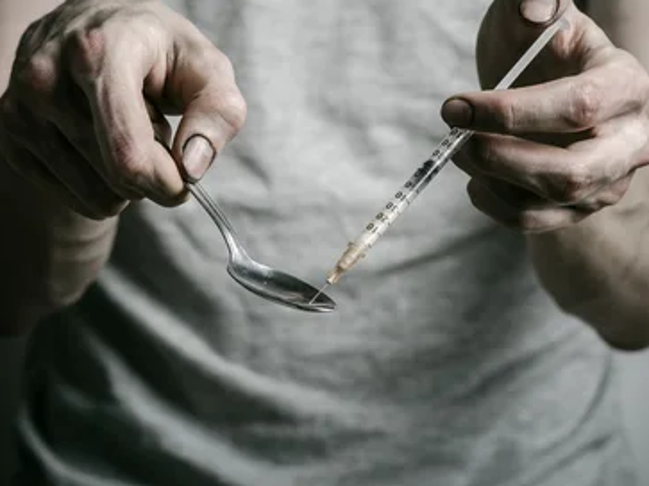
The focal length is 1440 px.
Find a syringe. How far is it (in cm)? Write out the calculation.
Pixel: (429, 167)
Endpoints: (322, 288), (565, 16)
Apparent span = √((565 − 322)² + (288 − 16)²) = 365 px
Actual span ≈ 14.8 cm
Depth = focal length × actual span / apparent span = 1440 × 14.8 / 365 = 58.4 cm
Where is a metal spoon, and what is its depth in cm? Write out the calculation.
Pixel: (258, 270)
Endpoints: (188, 190), (326, 311)
Apparent span = √((326 − 188)² + (311 − 190)²) = 184 px
Actual span ≈ 7.5 cm
Depth = focal length × actual span / apparent span = 1440 × 7.5 / 184 = 58.7 cm
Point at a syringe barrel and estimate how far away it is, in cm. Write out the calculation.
Pixel: (410, 190)
Endpoints: (353, 263), (465, 129)
Apparent span = √((465 − 353)² + (263 − 129)²) = 175 px
Actual span ≈ 7.1 cm
Depth = focal length × actual span / apparent span = 1440 × 7.1 / 175 = 58.4 cm
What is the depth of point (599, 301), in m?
0.660
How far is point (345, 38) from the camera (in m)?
0.748
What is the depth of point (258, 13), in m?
0.746
